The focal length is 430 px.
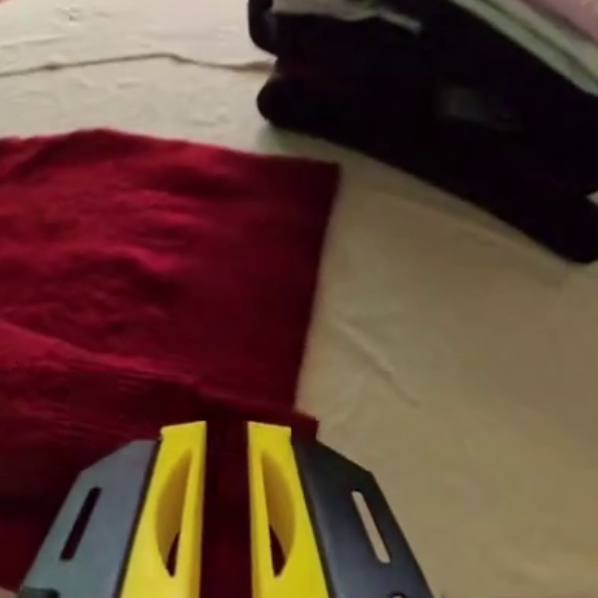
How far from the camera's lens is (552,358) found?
0.32 metres

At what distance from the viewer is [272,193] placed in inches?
14.26

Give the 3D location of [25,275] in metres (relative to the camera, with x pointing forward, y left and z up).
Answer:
(0.299, 0.208, 0.030)

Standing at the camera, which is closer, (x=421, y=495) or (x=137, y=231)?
(x=421, y=495)

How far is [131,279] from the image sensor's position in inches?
11.85

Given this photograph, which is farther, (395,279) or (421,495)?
(395,279)

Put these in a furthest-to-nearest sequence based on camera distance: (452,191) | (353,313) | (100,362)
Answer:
(452,191)
(353,313)
(100,362)

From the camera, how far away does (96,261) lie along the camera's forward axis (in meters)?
0.31

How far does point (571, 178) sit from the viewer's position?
13.90 inches

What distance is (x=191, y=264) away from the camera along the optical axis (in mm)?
314

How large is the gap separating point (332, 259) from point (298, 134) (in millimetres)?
159

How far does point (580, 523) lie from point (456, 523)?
4.17 inches

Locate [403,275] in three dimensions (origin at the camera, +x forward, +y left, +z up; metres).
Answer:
(0.343, -0.081, 0.021)

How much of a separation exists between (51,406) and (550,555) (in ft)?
1.11

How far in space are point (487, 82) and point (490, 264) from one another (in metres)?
0.15

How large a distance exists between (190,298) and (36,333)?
0.11 m

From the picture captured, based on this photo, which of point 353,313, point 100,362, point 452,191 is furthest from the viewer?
point 452,191

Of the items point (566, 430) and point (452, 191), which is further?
point (452, 191)

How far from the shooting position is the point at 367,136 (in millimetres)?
404

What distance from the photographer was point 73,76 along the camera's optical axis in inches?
19.20

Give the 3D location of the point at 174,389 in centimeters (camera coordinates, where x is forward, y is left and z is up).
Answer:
(24.1, 7.2, -5.1)

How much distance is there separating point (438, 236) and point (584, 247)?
0.15 meters

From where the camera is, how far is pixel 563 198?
14.41 inches
